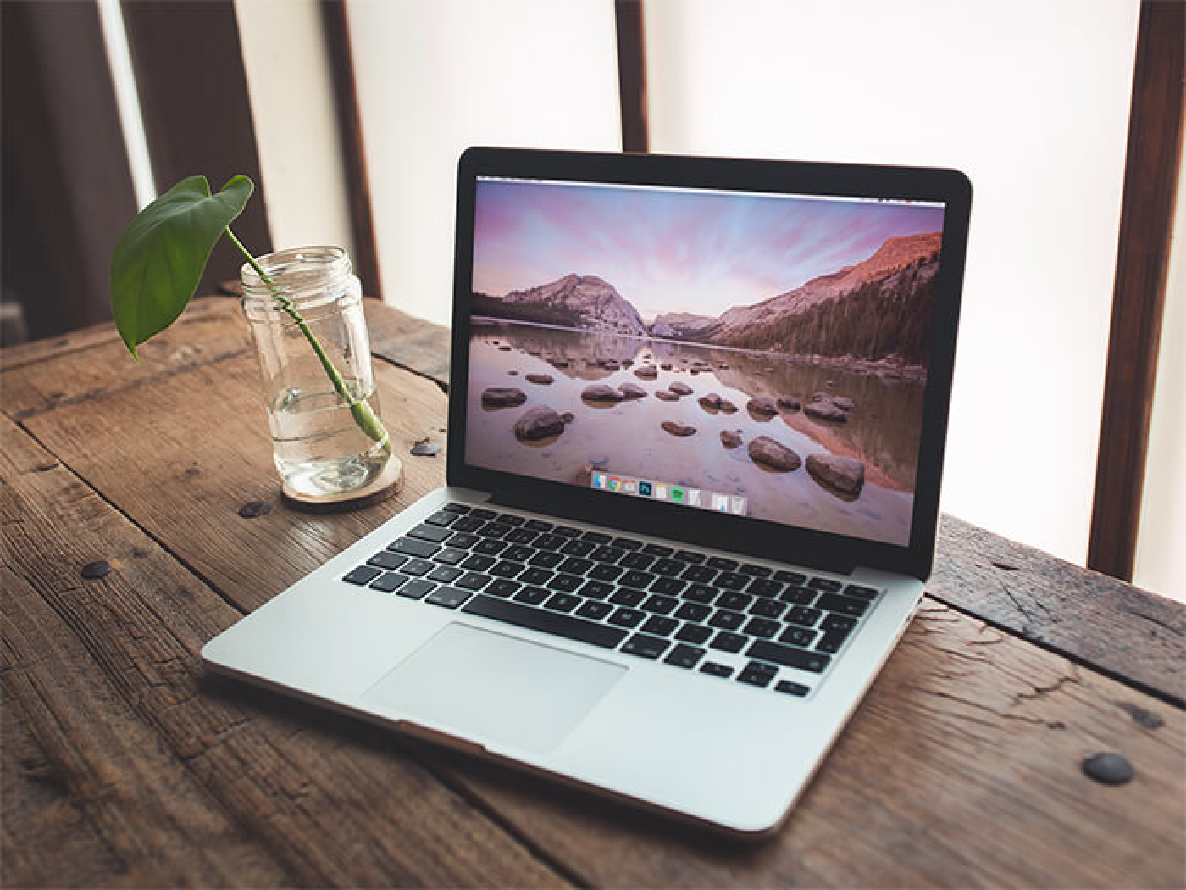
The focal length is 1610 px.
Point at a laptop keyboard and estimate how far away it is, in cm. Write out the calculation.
Location: (622, 595)
Edges: (353, 570), (846, 636)
Size in the image = sqrt((846 - 353)^2 + (636 - 570)^2) = 497 px
Real size: about 25.8 cm
Depth = focal length * real size / size in the image = 1610 * 25.8 / 497 = 83.6 cm
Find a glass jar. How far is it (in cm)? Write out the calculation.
Location: (319, 377)
Edges: (292, 251), (343, 499)
Size in the image = sqrt((343 - 292)^2 + (499 - 251)^2) = 253 px
Real size: about 15.7 cm
Depth = focal length * real size / size in the image = 1610 * 15.7 / 253 = 99.9 cm
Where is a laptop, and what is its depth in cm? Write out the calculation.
Location: (656, 480)
Edges: (459, 745), (886, 168)
Size in the image = sqrt((886 - 459)^2 + (745 - 168)^2) = 718 px
Real size: about 37.5 cm
Depth = focal length * real size / size in the image = 1610 * 37.5 / 718 = 84.1 cm
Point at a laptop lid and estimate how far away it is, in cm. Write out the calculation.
Location: (712, 346)
Edges: (458, 300), (946, 392)
Size in the image = sqrt((946 - 458)^2 + (392 - 300)^2) = 497 px
Real size: about 26.7 cm
Depth = focal length * real size / size in the image = 1610 * 26.7 / 497 = 86.5 cm
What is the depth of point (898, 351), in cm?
81.3
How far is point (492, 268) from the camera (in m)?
0.929
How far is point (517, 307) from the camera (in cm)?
92.3
